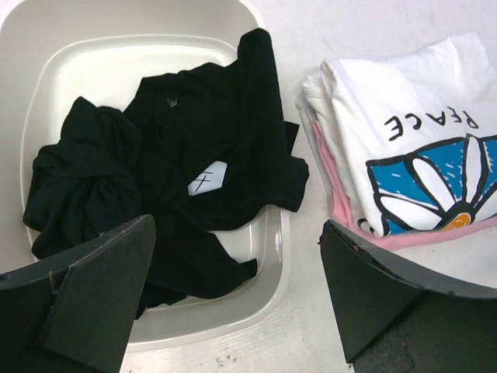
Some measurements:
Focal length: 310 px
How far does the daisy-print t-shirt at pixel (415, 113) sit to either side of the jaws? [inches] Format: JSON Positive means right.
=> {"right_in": 7.6}
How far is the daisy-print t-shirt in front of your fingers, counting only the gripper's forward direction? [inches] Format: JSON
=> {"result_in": 8.2}
